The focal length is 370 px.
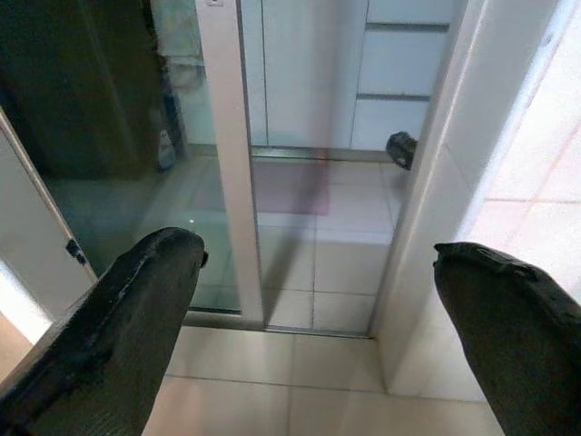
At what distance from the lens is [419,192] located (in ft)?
1.943

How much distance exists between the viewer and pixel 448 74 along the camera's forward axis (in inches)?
18.89

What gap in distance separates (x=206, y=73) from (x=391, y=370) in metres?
0.682

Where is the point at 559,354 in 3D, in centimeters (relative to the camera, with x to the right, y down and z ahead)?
(4.6, 2.4, 6.3)

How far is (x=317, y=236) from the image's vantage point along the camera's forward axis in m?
1.156

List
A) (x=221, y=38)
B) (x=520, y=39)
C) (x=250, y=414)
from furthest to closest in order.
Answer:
(x=250, y=414), (x=221, y=38), (x=520, y=39)

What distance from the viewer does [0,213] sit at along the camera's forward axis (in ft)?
1.934

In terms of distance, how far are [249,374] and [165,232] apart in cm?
84.4

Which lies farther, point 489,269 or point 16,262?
point 16,262

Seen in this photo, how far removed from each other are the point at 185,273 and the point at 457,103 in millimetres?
480

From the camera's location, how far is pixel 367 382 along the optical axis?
84.3 cm

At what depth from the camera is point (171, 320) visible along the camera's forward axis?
0.081 meters

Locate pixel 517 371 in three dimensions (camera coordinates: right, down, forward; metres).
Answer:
(0.044, 0.031, 0.072)

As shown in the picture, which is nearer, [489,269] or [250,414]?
[489,269]

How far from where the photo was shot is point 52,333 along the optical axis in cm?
6.1

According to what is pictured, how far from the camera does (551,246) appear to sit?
461mm

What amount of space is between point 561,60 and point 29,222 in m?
0.784

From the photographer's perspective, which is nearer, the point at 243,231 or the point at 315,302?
the point at 243,231

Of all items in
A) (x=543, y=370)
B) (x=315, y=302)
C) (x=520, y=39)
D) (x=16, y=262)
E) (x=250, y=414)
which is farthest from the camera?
(x=315, y=302)

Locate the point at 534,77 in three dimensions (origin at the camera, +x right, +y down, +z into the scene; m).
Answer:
(0.219, -0.123, 0.333)

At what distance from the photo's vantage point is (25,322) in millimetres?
720

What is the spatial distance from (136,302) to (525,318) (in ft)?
0.238

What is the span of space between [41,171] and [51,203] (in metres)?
0.063
